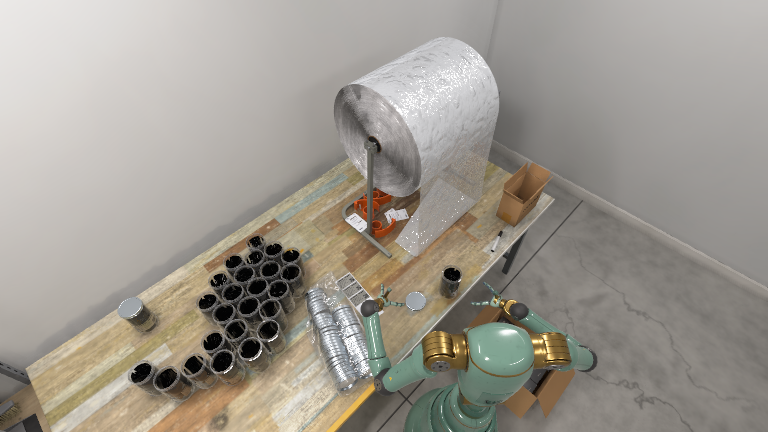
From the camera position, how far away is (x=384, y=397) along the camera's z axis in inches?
86.58

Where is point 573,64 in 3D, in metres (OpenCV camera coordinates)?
(1.259, -1.007, 2.601)

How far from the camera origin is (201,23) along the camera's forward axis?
4.600ft

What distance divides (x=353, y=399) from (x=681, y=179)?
8.085 feet

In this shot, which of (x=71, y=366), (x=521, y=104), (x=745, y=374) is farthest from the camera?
(x=521, y=104)

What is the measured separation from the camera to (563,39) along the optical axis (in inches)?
100.69

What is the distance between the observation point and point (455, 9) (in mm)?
2427

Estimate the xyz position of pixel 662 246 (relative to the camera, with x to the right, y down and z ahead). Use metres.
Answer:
(2.022, 0.221, 2.842)

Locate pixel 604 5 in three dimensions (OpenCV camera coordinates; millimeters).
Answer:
(1287, -1229, 2286)

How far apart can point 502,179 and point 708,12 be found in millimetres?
1293

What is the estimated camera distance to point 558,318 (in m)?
2.493

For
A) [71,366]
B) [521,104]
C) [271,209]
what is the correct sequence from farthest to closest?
[521,104] → [271,209] → [71,366]

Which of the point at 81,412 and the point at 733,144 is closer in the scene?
the point at 81,412

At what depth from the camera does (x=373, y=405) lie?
2173 millimetres

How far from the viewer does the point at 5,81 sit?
1109mm

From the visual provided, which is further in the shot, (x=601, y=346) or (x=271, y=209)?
(x=601, y=346)

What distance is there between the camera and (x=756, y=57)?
194.6 cm

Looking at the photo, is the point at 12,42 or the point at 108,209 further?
the point at 108,209

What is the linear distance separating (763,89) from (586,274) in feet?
4.500

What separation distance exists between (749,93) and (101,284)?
328.0 centimetres

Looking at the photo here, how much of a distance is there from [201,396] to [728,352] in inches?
113.94

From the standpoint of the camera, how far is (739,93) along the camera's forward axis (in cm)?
207.1

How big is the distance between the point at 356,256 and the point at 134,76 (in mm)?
1132
